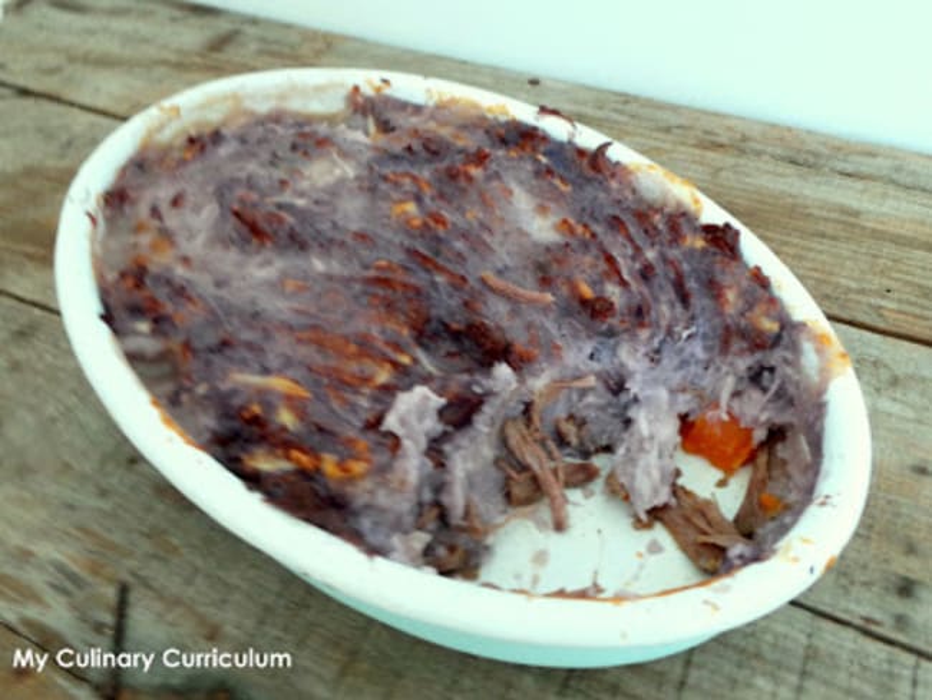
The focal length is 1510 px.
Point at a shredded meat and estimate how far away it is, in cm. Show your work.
Position in the image: (699, 528)
Edges: (673, 488), (724, 557)
Apparent size = √((724 - 673)² + (557 - 488)²) = 86 px
Physical size ≈ 2.8 cm
Depth = focal length × physical size / apparent size = 1510 × 2.8 / 86 = 49.2 cm
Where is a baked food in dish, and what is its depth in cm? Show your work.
Position in the image: (455, 326)
Edges: (99, 240), (816, 423)
Apparent size = √((816 - 99)² + (423 - 240)²) = 740 px
Physical size ≈ 24.4 cm
Depth = focal length × physical size / apparent size = 1510 × 24.4 / 740 = 49.8 cm
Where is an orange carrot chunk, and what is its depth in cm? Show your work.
Position in the image: (719, 439)
Edges: (683, 425), (750, 452)
Apparent size = √((750 - 683)² + (452 - 425)²) = 72 px
Physical size ≈ 2.4 cm
Depth = focal length × physical size / apparent size = 1510 × 2.4 / 72 = 50.3 cm
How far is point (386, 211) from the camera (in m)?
0.515
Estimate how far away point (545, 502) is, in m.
0.497
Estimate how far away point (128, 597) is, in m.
0.493
